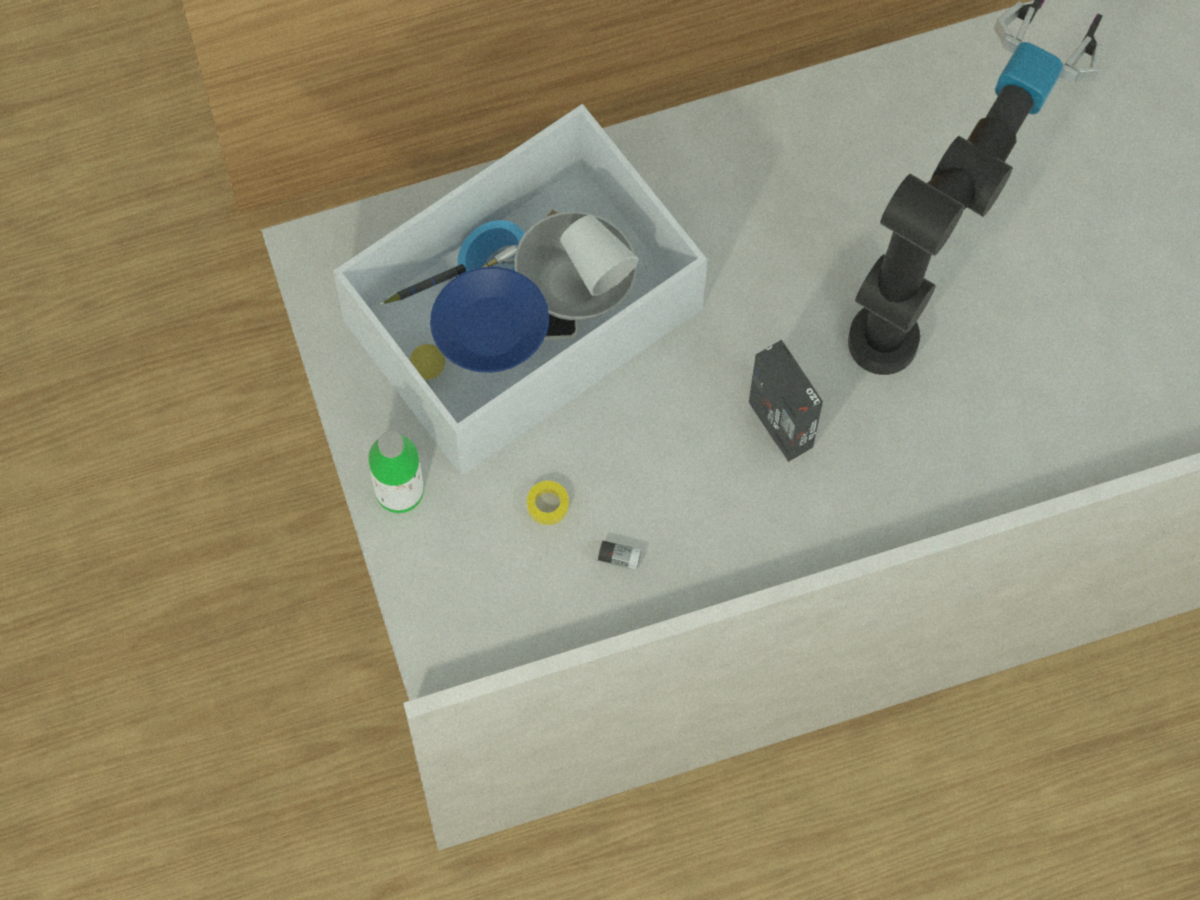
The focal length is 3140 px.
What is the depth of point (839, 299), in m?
4.032
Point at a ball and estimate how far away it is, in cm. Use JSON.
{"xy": [427, 361], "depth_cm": 395.3}
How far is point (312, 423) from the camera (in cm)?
471.8
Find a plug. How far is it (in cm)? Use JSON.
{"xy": [502, 256], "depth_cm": 391.4}
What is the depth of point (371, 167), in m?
4.824
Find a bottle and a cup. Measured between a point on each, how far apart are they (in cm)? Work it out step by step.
Bottle: at (396, 472), depth ≈ 380.4 cm
Cup: at (597, 254), depth ≈ 386.9 cm
Difference across the image ≈ 36.2 cm
Depth difference = 386.9 - 380.4 = 6.5 cm
Total distance = √(difference across the image² + depth difference²) = √(36.2² + 6.5²) = 36.8 cm
